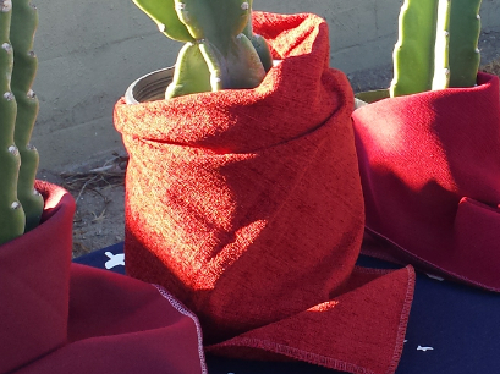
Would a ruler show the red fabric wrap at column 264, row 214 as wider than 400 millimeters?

No

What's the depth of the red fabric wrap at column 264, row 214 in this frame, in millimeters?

It's 1017 millimeters away.

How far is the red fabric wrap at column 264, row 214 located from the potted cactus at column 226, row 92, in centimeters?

My estimate is 9.4 centimeters.

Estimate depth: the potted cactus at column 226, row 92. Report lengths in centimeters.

That's 98.8 centimeters.

